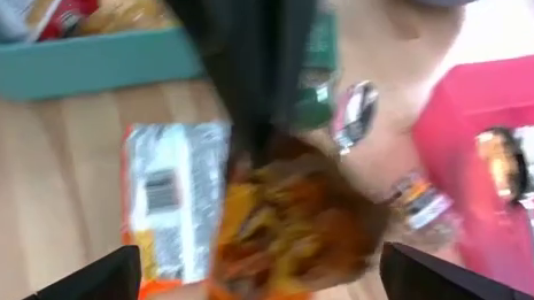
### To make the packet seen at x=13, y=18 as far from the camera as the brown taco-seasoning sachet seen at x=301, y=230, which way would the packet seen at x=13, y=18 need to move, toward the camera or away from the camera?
toward the camera

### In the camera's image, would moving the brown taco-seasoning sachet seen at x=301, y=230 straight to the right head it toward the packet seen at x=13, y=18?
no

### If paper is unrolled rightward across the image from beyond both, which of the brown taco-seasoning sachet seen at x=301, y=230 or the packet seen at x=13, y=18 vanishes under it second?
the brown taco-seasoning sachet

